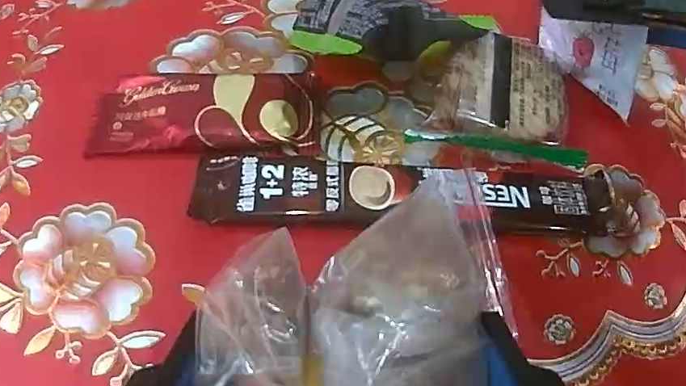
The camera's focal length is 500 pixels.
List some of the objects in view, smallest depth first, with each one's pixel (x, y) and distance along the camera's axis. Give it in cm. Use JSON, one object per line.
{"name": "black coffee stick packet", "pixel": [260, 190], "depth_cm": 15.3}
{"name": "red snack packet", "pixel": [151, 112], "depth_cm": 16.3}

